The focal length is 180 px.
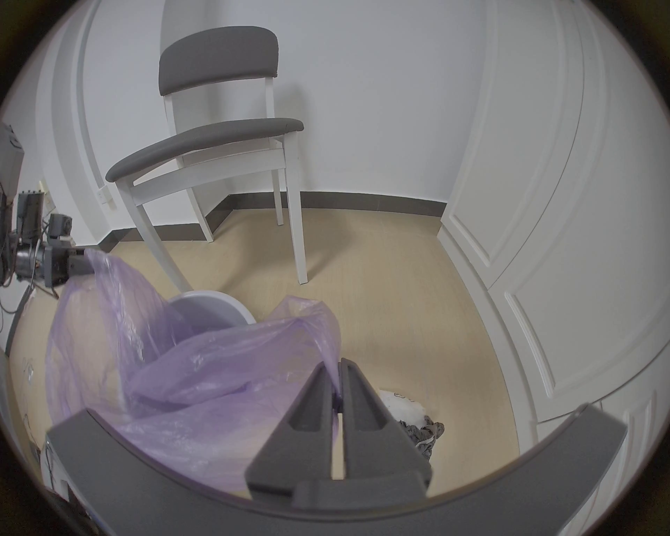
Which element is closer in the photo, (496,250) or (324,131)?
(496,250)

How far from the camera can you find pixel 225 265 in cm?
60.4

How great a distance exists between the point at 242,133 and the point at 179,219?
0.668m

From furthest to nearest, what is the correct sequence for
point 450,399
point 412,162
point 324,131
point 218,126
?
point 412,162 > point 324,131 > point 450,399 > point 218,126

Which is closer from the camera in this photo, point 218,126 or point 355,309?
point 218,126

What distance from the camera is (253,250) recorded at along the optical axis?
66.3 cm

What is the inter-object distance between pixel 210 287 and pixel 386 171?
34.33 inches

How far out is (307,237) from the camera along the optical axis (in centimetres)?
73.3

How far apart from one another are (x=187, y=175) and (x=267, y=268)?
39.4 cm

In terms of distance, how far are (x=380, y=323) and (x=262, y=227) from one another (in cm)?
64.0

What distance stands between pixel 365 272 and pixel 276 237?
392mm

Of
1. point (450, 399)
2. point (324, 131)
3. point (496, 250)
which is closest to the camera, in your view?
point (450, 399)

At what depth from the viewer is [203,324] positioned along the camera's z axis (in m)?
0.267

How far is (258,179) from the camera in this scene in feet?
2.602

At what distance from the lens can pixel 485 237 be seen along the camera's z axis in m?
0.452

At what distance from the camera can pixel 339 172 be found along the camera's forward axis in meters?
0.784

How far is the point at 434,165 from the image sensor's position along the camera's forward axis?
2.382 feet

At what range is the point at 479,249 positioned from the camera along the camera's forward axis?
1.580ft

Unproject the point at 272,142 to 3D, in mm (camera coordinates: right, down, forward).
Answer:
(-227, -457, 550)

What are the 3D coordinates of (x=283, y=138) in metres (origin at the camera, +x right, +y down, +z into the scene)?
(-0.093, -0.236, 0.275)

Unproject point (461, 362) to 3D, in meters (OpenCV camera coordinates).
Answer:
(0.335, 0.247, 0.386)

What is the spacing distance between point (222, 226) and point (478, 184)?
1070 millimetres

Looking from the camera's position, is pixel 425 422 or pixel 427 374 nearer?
pixel 425 422
